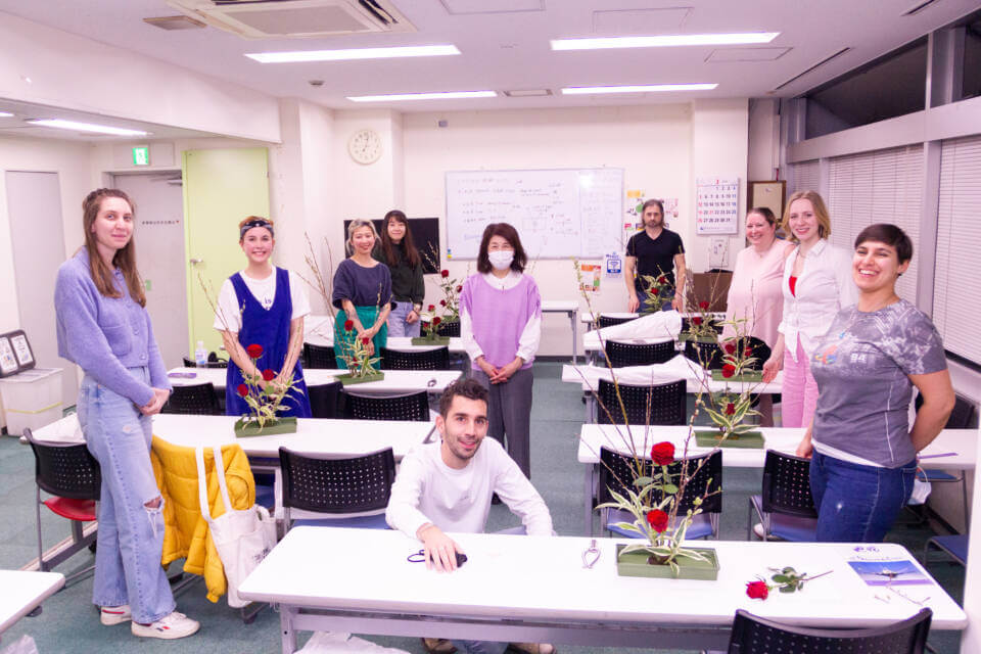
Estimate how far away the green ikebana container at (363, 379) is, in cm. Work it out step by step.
Endpoints: (338, 380), (384, 375)
Actual size ≈ 26.4 cm
Size in the image = √((384 - 338)² + (380 - 375)²) = 46 px
Focal length ≈ 750 px
Distance = focal length · actual size / size in the image = 750 · 26.4 / 46 = 430.4 cm
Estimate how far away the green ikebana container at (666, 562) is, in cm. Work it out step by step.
Endpoints: (616, 560), (718, 564)
Actual size ≈ 27.2 cm
Size in the image = √((718 - 616)² + (564 - 560)²) = 102 px
Distance = focal length · actual size / size in the image = 750 · 27.2 / 102 = 200.0 cm
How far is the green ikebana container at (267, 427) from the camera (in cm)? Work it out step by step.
Endpoints: (234, 428), (297, 423)
Actual size ≈ 28.6 cm
Size in the image = √((297 - 234)² + (428 - 423)²) = 63 px
Distance = focal length · actual size / size in the image = 750 · 28.6 / 63 = 340.5 cm
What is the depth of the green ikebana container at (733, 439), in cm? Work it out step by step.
Endpoints: (694, 438), (764, 440)
Actual size ≈ 29.5 cm
Size in the image = √((764 - 694)² + (440 - 438)²) = 70 px
Distance = focal length · actual size / size in the image = 750 · 29.5 / 70 = 316.1 cm
